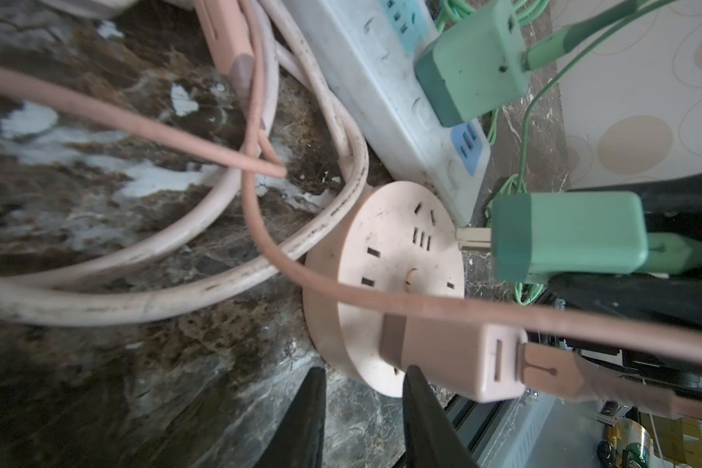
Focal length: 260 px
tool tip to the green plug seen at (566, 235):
0.088 metres
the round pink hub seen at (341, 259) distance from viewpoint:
0.104 metres
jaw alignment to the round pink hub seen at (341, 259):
left 0.008 metres and up 0.032 metres
